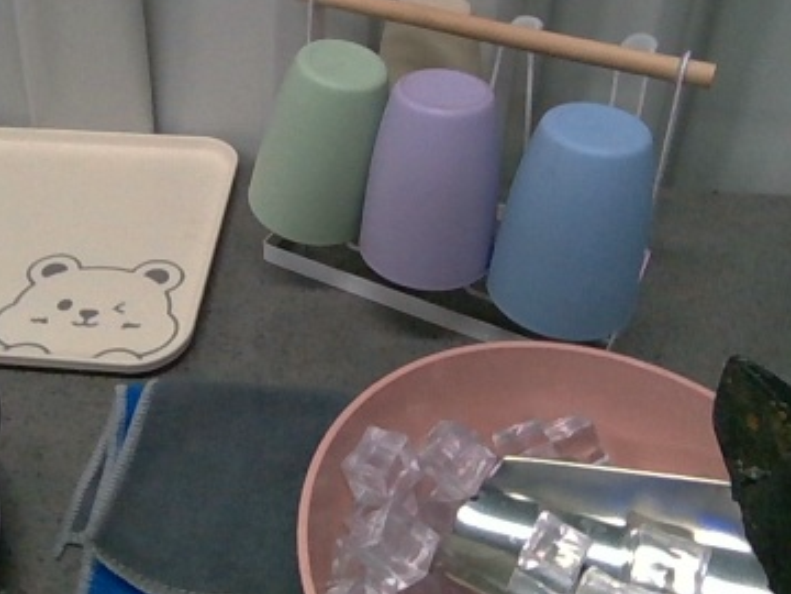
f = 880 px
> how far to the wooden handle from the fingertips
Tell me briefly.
roughly 41.6 cm
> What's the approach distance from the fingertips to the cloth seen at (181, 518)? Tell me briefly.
I'd say 19.7 cm.
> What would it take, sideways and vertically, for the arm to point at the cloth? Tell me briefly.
The move is 4.9 cm left and 26.9 cm down.
